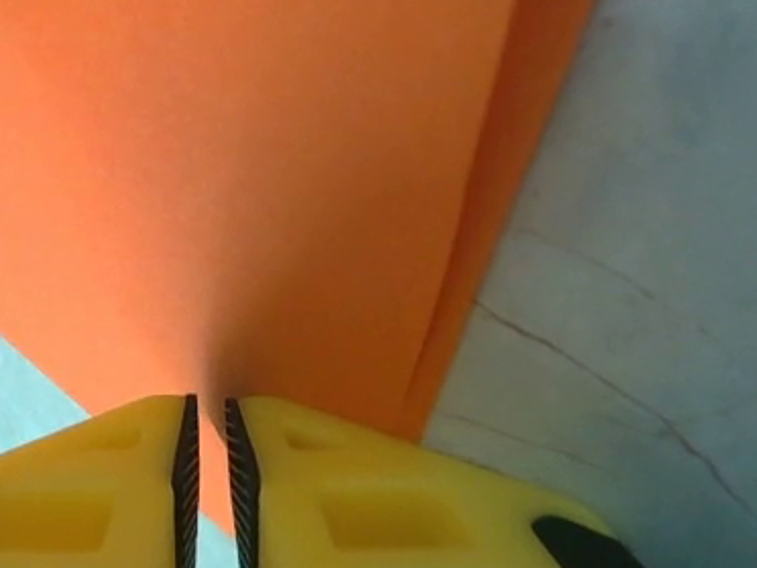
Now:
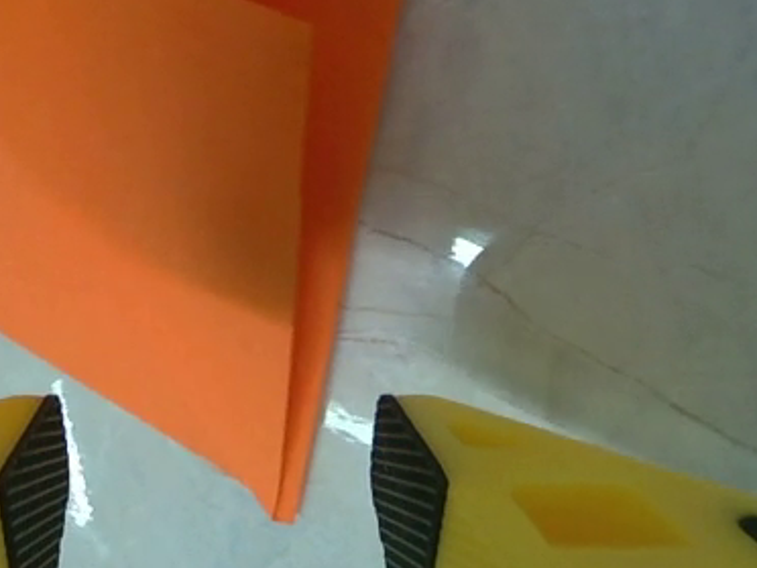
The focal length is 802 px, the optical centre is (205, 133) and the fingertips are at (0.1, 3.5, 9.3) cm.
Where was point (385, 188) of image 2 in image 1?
[518, 257]
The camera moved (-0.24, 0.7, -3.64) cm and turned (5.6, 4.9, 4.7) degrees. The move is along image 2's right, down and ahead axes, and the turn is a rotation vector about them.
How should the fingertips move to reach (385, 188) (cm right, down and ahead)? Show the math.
In image 1: (518, 257)
Lens distortion: small
Without the rotation = (518, 257) rotated by (-5.6, -4.9, -4.7) degrees = (458, 311)
Parallax in y = 311 - 188 = 123 px
Pixels from centre = 311 - 133 = 178 px
Depth = (focal length * move down - pixels from centre * move ahead) / parallax = (802 * 0.7 - 178 * (-3.64)) / 123 = (561.4 - (-647.92)) / 123 = 1209.32 / 123 = 9.8 cm
Right of the camera = (x - centre x) * depth / focal length = (385 - 205) * 9.8 / 802 = 2.2 cm
Down from the camera = (y - centre y) * depth / focal length = (188 - 133) * 9.8 / 802 = 0.7 cm
From the fingertips = (right, down, depth) - fingertips = (2.2, 0.7, 9.8) - (0.1, 3.5, 9.3) = (2.1, -2.8, 0.5) cm
Would closing now pinch that exact spot? no
